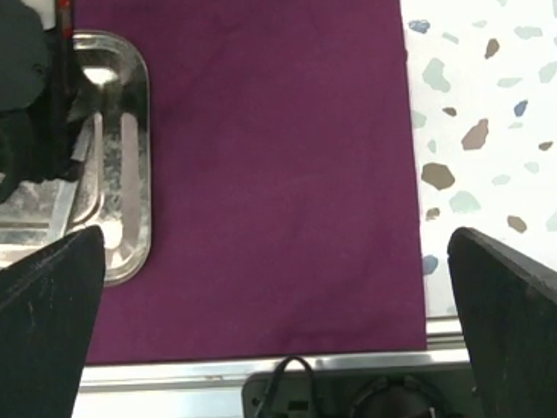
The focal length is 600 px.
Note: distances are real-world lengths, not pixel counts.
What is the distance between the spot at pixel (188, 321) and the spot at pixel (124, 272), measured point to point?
Around 0.054 meters, point to point.
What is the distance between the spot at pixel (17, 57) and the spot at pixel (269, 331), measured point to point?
Around 0.275 meters, point to point.
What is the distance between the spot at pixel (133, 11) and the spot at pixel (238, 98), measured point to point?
Around 0.087 meters, point to point.
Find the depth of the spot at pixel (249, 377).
It's about 0.408 meters away.
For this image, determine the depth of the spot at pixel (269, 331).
Approximately 0.404 meters.
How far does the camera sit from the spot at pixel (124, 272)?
I'd say 0.399 meters.
